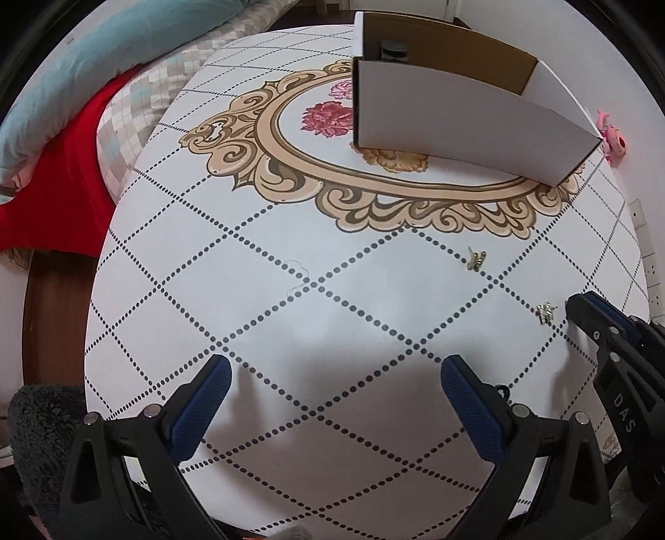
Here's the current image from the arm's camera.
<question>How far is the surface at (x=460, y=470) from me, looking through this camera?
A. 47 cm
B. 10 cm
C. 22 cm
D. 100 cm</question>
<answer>B</answer>
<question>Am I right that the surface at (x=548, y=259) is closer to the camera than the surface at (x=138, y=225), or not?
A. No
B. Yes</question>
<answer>B</answer>
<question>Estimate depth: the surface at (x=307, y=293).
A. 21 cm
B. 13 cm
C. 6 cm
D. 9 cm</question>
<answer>B</answer>
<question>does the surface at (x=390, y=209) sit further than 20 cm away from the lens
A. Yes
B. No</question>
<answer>B</answer>
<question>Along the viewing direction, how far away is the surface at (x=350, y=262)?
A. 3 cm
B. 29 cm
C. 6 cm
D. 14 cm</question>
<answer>D</answer>
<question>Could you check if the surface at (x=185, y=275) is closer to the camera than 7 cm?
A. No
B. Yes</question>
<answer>A</answer>
